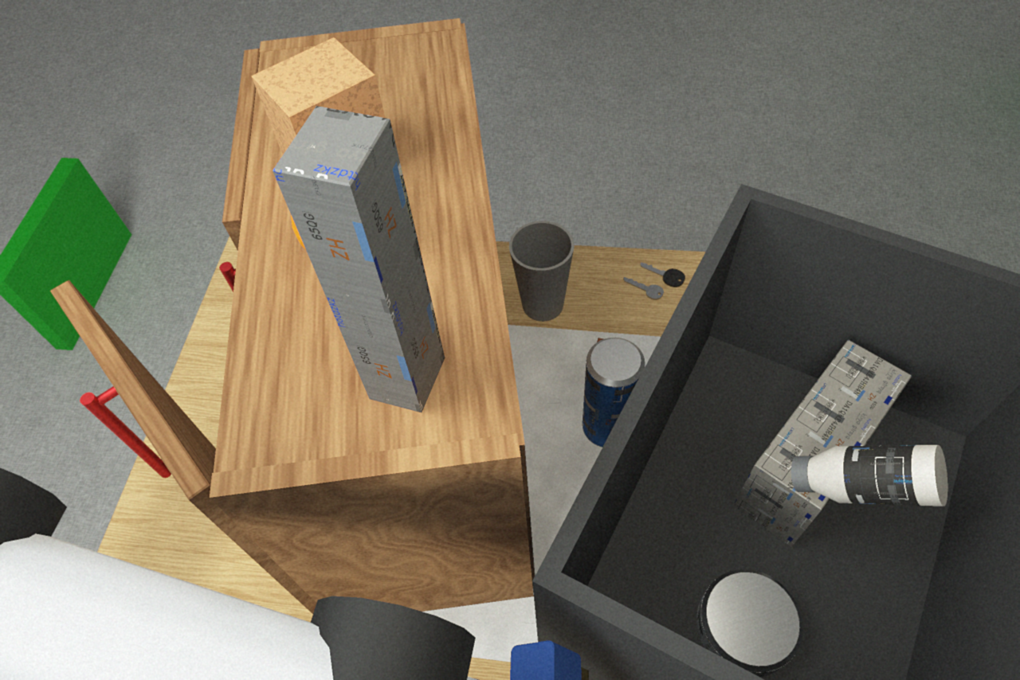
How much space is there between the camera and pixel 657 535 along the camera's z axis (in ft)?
2.354

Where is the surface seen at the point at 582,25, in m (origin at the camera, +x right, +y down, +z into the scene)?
(0.221, -0.953, 2.266)

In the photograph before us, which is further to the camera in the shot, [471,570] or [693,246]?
[693,246]

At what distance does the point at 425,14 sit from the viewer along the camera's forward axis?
2339 mm

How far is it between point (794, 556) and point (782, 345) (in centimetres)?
21.8

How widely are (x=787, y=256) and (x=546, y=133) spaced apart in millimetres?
1411

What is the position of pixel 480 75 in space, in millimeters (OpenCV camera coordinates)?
(-86, -765, 2160)

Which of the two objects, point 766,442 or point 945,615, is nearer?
point 945,615

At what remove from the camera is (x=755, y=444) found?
2.508ft

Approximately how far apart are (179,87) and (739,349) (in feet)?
6.524

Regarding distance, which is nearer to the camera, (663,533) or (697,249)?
(663,533)

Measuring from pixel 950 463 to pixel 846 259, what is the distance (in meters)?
0.254

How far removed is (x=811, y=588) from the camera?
683 mm

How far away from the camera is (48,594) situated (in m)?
0.312

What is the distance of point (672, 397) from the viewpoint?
0.723 meters

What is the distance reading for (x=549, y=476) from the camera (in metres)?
0.760

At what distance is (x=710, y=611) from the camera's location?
2.110ft
